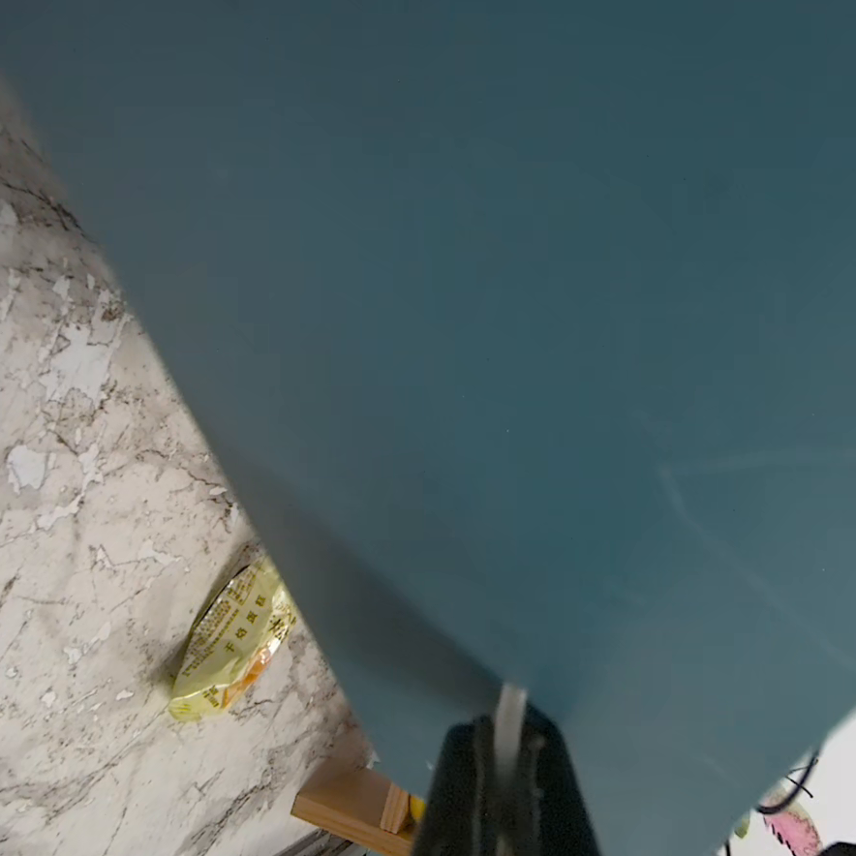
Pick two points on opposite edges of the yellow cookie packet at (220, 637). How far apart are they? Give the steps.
Physical span ≈ 3.7 cm
Endpoints: (196, 620), (264, 668)
Apparent span = √((264 - 196)² + (668 - 620)²) = 83 px
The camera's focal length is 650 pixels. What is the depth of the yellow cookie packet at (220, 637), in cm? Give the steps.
Depth = focal length × physical span / apparent span = 650 × 3.7 / 83 = 29.0 cm
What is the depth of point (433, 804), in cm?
7.8
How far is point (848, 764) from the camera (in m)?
0.580
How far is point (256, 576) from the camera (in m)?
0.304
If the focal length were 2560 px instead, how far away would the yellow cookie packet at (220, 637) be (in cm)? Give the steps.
Depth = focal length × physical span / apparent span = 2560 × 3.7 / 83 = 114.1 cm
